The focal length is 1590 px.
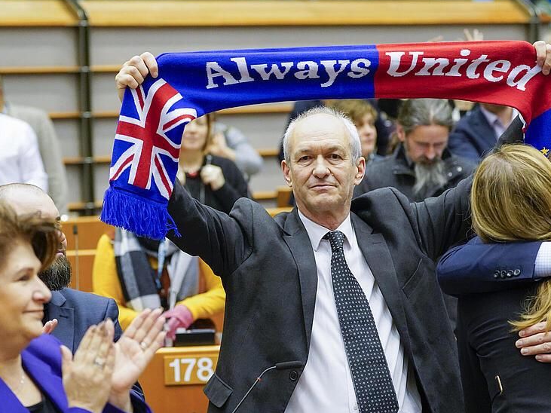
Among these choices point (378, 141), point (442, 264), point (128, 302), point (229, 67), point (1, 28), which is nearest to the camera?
point (442, 264)

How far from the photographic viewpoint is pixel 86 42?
42.8 feet

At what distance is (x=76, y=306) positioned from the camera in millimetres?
4432

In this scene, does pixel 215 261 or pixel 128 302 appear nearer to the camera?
pixel 215 261

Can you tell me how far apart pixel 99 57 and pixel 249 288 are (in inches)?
346

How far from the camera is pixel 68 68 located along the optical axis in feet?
43.0

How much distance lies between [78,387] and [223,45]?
1051 centimetres

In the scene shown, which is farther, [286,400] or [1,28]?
[1,28]

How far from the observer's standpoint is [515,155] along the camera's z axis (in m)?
4.00

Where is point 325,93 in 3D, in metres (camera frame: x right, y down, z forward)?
(0.16, -0.36, 5.14)

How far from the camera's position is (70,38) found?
1317 centimetres

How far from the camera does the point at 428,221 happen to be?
202 inches

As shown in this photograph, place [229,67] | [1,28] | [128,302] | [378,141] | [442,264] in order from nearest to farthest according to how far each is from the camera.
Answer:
1. [442,264]
2. [229,67]
3. [128,302]
4. [378,141]
5. [1,28]

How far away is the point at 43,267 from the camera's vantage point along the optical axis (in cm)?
340

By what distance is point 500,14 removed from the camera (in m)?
14.6

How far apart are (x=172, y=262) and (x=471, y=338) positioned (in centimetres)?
305

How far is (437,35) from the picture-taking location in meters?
14.3

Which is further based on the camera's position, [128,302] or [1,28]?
[1,28]

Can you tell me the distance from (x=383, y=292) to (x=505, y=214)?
0.86 meters

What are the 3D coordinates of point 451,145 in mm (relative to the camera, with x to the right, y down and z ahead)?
(977, -336, 8808)

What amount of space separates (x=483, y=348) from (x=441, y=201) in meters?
1.28

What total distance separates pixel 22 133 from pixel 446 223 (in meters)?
4.42

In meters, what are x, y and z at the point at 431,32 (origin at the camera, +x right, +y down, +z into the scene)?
(1.41, -1.58, 14.41)
